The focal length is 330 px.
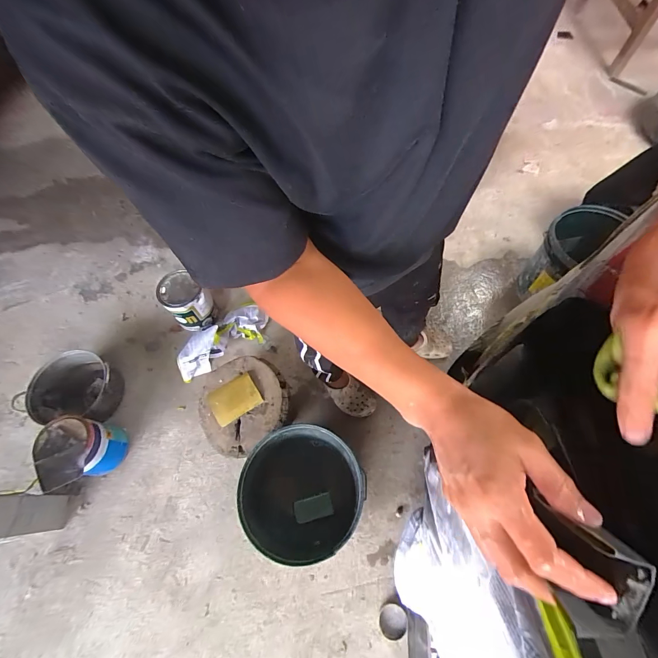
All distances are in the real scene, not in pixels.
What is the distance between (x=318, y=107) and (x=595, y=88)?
2.559m

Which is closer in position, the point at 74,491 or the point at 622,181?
the point at 74,491

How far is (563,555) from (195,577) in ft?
3.619

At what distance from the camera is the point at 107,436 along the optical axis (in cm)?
106.7

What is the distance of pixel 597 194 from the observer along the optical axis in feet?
4.031

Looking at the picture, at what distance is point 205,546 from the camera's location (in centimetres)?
101.0

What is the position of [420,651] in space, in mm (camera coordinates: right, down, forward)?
(225, 792, 822)

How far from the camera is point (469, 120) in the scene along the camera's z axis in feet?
0.817

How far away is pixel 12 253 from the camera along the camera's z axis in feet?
5.470

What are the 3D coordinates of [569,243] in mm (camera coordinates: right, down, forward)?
(905, -323, 1256)

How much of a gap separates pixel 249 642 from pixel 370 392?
768mm

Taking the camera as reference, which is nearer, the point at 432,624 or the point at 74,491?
the point at 432,624

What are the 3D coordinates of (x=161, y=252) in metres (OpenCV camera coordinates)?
(-0.776, -0.355, 1.553)

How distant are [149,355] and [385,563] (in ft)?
3.612

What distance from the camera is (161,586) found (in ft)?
3.155

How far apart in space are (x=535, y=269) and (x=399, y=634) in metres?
1.236

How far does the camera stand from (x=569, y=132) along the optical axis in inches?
70.21

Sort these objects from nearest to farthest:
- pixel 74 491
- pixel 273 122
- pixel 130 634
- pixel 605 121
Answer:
pixel 273 122, pixel 130 634, pixel 74 491, pixel 605 121

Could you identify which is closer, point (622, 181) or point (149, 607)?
point (149, 607)

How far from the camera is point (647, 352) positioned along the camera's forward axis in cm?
20.5

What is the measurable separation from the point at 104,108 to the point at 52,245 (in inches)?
77.52

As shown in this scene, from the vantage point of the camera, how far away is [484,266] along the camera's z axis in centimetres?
144.7

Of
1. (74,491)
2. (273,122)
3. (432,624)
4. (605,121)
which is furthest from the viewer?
(605,121)
